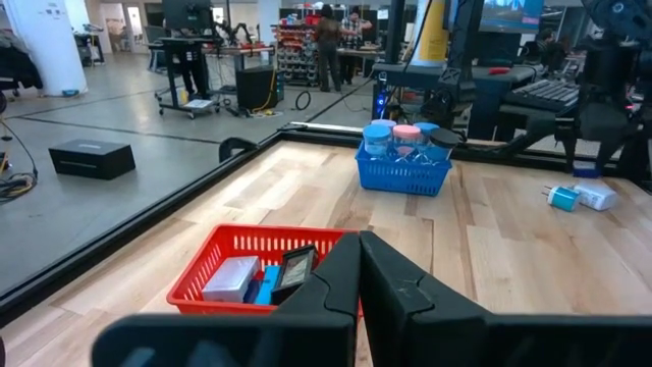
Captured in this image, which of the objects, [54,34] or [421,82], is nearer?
[421,82]

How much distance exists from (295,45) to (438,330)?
5.297 metres

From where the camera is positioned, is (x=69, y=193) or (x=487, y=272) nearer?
(x=487, y=272)

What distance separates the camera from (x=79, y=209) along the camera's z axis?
2095 millimetres

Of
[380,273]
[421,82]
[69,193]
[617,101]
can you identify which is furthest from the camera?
[69,193]

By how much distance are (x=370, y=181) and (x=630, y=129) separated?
0.372 meters

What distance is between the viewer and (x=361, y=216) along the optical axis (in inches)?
18.70

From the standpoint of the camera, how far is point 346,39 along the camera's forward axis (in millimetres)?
4901

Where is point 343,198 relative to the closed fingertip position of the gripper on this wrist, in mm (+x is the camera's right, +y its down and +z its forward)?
(14, 0, 418)

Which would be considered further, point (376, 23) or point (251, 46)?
point (376, 23)

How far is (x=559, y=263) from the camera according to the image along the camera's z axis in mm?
386

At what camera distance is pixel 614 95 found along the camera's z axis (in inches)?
18.88

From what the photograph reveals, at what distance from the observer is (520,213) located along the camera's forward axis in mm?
492

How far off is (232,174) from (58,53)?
17.981ft

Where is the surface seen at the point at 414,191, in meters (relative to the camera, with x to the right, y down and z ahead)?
(0.139, 0.008, 0.538)

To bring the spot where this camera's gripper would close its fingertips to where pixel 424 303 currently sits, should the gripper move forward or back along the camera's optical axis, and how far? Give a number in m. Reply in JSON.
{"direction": "back", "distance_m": 0.048}

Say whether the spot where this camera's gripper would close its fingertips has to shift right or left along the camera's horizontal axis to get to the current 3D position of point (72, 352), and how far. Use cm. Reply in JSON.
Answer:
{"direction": "left", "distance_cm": 21.7}

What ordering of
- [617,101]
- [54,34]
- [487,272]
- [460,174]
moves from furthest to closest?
[54,34], [460,174], [617,101], [487,272]

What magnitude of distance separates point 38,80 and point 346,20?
14.234ft

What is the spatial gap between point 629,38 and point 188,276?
2.054ft

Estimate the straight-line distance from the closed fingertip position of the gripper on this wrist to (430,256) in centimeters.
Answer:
31.0

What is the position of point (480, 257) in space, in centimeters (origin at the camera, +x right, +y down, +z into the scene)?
(18.1, 8.5, 39.2)

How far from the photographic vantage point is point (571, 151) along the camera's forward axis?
1.804 ft

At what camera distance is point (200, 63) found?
415.7 cm

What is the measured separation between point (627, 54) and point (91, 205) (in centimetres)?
261.2

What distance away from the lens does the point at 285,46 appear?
4.902m

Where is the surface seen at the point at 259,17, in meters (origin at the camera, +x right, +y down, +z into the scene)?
(-1.028, -2.488, 4.840)
